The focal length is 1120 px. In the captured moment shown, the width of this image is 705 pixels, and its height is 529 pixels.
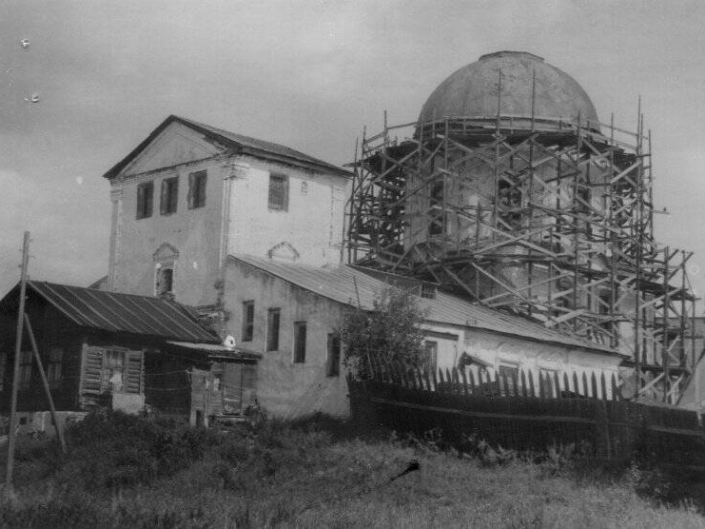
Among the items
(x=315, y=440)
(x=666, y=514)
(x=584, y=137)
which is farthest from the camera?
(x=584, y=137)

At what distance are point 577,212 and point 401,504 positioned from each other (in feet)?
73.4

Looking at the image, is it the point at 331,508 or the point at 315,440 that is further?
the point at 315,440

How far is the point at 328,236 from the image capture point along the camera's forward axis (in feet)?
116

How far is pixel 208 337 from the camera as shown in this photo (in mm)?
31643

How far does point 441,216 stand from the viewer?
131ft

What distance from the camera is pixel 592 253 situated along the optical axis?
1562 inches

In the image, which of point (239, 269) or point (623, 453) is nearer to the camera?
point (623, 453)

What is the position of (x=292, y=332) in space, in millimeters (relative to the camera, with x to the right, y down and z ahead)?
(-1615, 1833, 30208)

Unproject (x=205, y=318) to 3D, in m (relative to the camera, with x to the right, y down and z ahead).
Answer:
(-4.28, 1.56, 32.53)

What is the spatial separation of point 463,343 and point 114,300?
971 centimetres

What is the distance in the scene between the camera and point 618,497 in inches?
734

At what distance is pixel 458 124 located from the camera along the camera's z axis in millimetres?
40185

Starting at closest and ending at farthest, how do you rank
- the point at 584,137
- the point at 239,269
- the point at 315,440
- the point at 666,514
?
1. the point at 666,514
2. the point at 315,440
3. the point at 239,269
4. the point at 584,137

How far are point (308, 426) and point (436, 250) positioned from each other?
14293 millimetres

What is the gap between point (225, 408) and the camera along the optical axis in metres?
30.4

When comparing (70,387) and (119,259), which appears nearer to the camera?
(70,387)

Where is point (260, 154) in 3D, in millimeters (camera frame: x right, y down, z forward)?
(-2752, -3277, 33419)

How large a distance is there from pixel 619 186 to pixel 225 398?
18119 mm

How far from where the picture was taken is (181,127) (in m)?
34.0

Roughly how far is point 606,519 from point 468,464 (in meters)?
5.61

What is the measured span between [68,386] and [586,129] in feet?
67.1

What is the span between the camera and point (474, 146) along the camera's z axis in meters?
40.1
